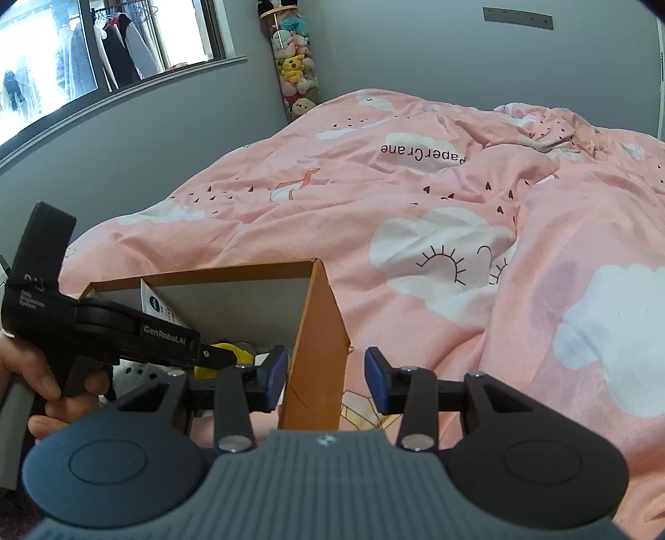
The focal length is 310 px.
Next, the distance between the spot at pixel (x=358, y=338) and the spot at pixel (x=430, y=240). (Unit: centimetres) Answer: 14.0 centimetres
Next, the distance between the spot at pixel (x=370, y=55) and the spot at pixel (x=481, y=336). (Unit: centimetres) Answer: 207.5 centimetres
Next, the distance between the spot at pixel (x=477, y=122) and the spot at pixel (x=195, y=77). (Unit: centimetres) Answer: 157.7 centimetres
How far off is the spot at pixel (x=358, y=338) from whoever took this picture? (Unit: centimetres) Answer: 29.8 centimetres
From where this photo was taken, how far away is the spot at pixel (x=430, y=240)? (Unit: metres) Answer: 0.340 metres
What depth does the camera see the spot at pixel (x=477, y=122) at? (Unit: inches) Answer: 23.3 inches
